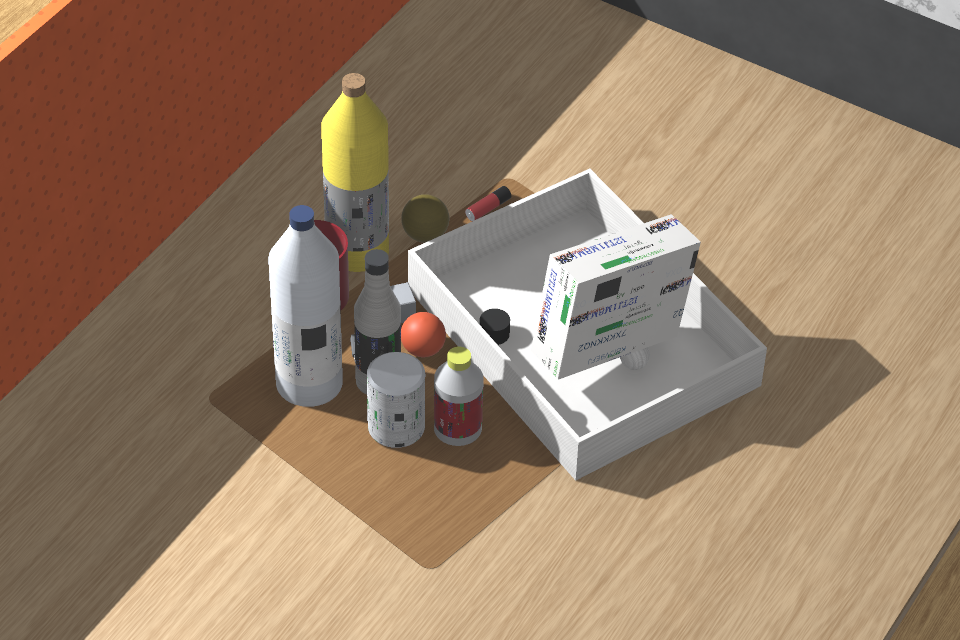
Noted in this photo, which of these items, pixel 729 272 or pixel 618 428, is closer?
pixel 618 428

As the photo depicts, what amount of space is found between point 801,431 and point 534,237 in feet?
1.60

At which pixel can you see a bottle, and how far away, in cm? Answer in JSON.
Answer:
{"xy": [375, 316], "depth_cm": 315.1}

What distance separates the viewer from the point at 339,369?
323.4 cm

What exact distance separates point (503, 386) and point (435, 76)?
2.104 feet

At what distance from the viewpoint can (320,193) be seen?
11.541ft

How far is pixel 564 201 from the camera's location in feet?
11.35

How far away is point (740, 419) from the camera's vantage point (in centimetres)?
324.5

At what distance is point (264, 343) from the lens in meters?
3.32

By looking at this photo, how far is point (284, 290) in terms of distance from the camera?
309.2cm

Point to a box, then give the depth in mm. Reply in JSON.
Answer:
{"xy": [614, 296], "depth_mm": 3156}

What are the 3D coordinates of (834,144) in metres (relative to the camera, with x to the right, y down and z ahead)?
(0.516, -0.255, 3.609)

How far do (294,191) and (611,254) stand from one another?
0.58 meters

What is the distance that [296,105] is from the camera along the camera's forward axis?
12.410ft

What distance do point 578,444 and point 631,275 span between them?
226 mm

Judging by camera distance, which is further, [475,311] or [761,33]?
[761,33]

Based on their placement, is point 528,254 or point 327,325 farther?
point 528,254

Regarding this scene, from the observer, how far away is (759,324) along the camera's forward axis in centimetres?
336.2

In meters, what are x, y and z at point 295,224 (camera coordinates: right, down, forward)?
(-0.226, -0.117, 3.042)
